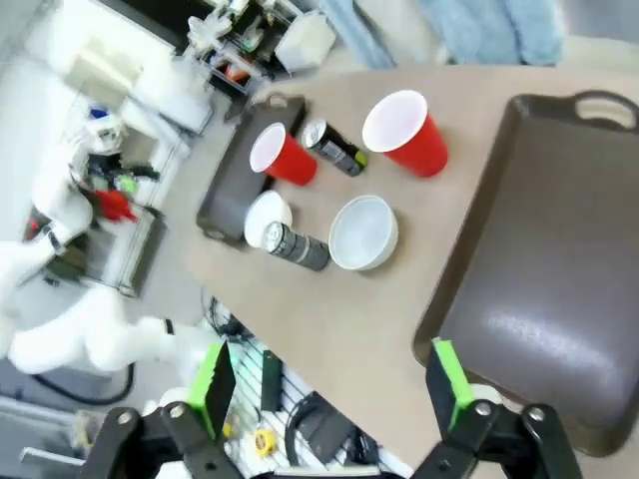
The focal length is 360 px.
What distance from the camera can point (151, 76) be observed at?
11.010 ft

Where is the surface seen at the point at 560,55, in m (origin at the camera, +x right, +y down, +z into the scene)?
(0.456, -0.365, 0.510)

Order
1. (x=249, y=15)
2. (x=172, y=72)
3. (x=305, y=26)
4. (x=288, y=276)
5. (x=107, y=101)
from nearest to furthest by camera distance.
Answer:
(x=288, y=276) < (x=305, y=26) < (x=249, y=15) < (x=107, y=101) < (x=172, y=72)

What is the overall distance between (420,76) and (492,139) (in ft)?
0.724

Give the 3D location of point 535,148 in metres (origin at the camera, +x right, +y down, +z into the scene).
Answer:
(0.285, -0.132, 0.410)

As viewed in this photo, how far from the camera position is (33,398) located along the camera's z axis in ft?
9.766

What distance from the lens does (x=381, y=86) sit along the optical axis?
66.7cm

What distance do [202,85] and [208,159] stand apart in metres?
1.052

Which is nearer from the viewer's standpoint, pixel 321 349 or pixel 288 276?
pixel 321 349

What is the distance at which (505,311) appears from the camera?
38.1cm

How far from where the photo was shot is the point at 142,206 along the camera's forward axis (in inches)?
145.75

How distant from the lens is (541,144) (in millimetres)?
404

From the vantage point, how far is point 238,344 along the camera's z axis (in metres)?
0.944

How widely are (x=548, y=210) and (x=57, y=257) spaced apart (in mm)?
4118

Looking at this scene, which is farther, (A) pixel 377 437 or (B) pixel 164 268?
(B) pixel 164 268

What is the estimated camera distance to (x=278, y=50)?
248.6 centimetres

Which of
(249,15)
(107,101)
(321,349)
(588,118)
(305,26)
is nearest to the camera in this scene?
(588,118)

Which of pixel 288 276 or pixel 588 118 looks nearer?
pixel 588 118

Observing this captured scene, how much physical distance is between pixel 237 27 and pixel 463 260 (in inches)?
115.06

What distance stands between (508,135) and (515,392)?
1.086 feet

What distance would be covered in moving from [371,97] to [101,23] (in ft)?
12.601

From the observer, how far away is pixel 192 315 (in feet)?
8.765

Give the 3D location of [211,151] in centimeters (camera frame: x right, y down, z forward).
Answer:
(-109.2, -96.7, 343.7)
